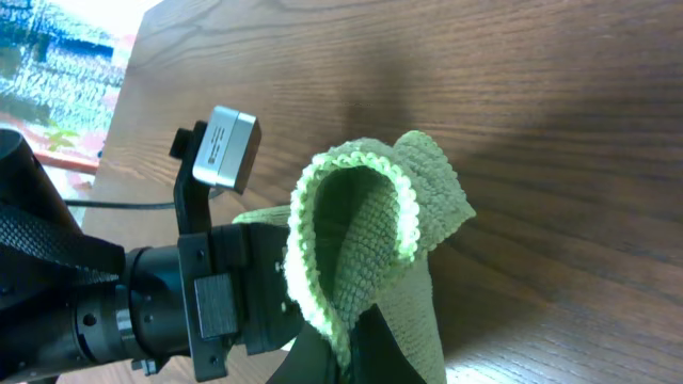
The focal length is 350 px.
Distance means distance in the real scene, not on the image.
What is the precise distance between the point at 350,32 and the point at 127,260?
0.803 feet

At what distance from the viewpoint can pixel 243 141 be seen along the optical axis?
18.2 centimetres

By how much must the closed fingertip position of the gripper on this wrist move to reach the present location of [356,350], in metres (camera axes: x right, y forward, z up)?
(0.004, -0.029, 0.005)

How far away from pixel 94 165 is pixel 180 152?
95.2cm

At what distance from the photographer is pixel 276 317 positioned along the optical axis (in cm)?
17.4

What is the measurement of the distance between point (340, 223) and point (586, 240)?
13.7cm

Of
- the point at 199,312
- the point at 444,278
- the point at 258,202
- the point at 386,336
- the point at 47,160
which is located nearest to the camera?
the point at 386,336

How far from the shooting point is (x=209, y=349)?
0.479 feet

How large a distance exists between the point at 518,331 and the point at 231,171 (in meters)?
0.168

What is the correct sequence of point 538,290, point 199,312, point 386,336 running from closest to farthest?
point 386,336
point 199,312
point 538,290

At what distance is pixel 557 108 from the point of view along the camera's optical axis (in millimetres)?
183

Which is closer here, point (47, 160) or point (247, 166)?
point (247, 166)

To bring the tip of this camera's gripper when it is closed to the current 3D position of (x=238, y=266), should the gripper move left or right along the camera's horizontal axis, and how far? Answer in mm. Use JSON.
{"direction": "left", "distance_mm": 46}

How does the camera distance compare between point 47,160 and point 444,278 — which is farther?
point 47,160

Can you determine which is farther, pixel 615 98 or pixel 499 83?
pixel 499 83

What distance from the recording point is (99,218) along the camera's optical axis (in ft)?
2.185

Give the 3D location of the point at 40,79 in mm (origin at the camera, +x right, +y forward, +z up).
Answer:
(-747, 858, 278)

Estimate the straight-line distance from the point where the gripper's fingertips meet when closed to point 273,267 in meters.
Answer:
0.089

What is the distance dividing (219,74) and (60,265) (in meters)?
0.350

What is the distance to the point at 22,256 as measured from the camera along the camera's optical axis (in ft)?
0.466

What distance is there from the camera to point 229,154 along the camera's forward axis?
0.180 meters

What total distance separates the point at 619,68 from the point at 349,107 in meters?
0.173

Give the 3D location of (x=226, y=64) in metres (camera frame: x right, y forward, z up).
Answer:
(-0.143, 0.442, 0.162)

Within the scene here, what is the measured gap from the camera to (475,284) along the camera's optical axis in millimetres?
192

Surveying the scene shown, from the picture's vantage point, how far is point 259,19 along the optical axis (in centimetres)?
40.9

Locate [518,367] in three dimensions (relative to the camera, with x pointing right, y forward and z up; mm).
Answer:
(90, 171, -88)

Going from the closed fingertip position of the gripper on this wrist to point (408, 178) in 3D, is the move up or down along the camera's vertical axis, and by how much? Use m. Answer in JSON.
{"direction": "up", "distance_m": 0.038}
